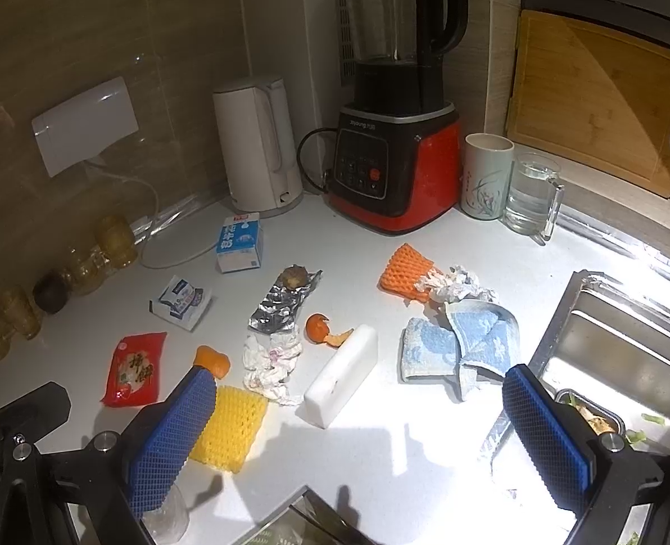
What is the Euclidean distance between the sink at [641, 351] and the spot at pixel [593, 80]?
0.508m.
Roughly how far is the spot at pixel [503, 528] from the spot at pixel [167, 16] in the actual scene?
0.884m.
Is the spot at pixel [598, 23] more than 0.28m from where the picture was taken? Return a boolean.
True
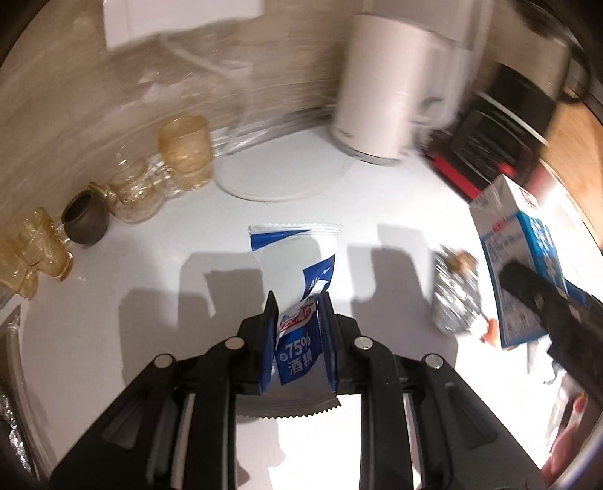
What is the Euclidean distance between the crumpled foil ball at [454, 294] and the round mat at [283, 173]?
0.279m.
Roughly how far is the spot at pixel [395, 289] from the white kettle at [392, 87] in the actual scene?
0.278m.
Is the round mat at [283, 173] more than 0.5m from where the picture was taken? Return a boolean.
False
